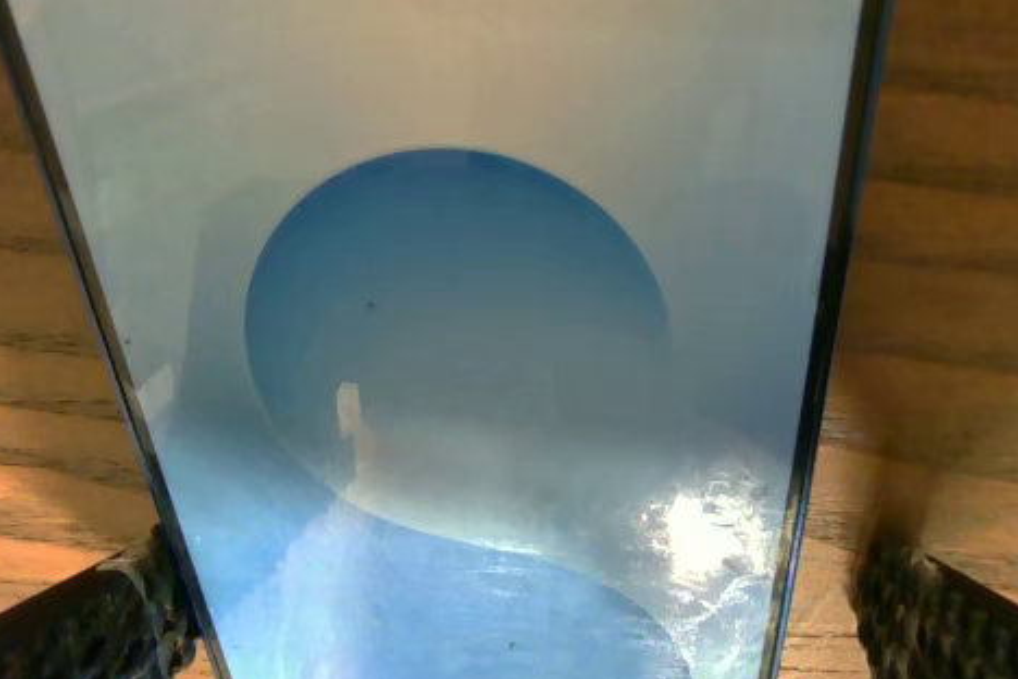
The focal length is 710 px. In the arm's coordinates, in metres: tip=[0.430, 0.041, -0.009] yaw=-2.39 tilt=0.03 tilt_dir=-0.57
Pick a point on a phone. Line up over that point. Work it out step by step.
Phone: pixel (453, 173)
Going straight down, the gripper lands at: (532, 585)
Error right in the picture ≈ -0.007 m
Error up in the picture ≈ 0.057 m
Picture right, in the arm's axes = (cos(yaw), sin(yaw)) = (cos(-2.39), sin(-2.39)) = (-0.731, -0.683)
Picture up, in the arm's axes = (-sin(yaw), cos(yaw)) = (0.683, -0.731)
Move = error right × picture right + error up × picture up = -0.007 × (-0.731, -0.683) + 0.057 × (0.683, -0.731) = (0.044, -0.037) m
Target = tip + move = (0.430, 0.041) + (0.044, -0.037) = (0.474, 0.004) m
Length of the move = √(0.044² + (-0.037)²) = 0.057 m
Lined up already (within 0.02 m)? 0.057 ≥ 0.02, so no
